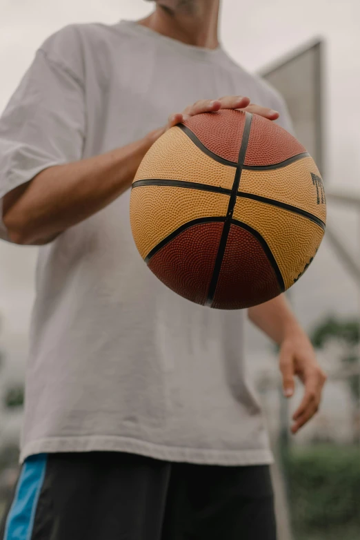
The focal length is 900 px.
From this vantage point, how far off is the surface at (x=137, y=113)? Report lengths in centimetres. Approximately 132.7 cm.
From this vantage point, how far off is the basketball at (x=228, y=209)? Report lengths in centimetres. Approximately 106.2 cm.
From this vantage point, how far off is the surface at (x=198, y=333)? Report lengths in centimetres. Approximately 130.4 cm.
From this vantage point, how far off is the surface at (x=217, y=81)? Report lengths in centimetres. Approximately 145.4 cm.
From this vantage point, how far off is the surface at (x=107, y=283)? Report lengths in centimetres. Approximately 124.0 cm.
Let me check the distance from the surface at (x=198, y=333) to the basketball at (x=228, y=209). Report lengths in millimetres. I'd say 293 mm.
